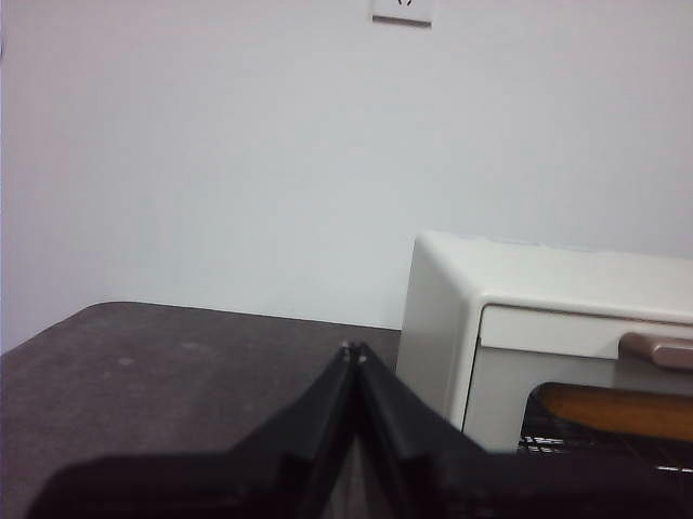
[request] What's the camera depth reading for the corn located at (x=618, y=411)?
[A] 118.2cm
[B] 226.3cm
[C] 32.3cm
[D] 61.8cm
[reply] C
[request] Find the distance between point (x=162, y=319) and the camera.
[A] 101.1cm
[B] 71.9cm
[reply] B
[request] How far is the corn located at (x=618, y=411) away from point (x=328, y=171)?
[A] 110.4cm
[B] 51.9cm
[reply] B
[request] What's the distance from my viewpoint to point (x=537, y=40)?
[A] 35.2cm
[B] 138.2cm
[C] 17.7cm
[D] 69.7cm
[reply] D
